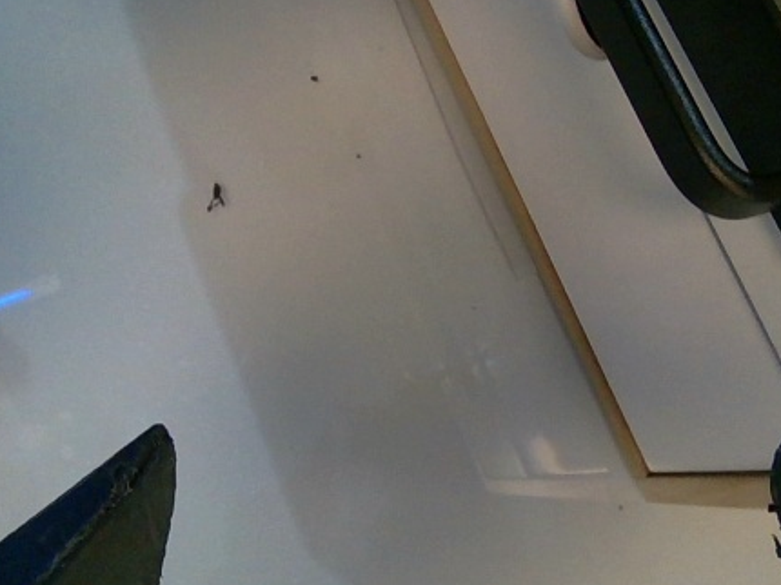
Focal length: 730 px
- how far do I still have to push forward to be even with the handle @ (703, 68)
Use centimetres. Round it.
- Close to 10 centimetres.
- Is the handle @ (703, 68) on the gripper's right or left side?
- I'd say right.
